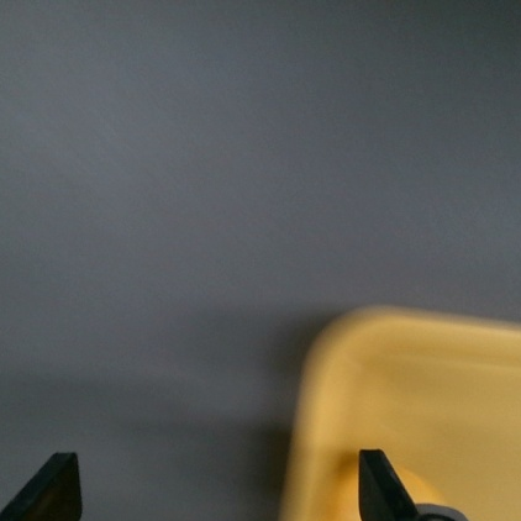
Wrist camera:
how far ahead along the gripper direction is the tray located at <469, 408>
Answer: 95 millimetres
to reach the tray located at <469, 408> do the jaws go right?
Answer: yes
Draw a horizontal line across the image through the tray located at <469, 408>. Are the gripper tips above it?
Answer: no
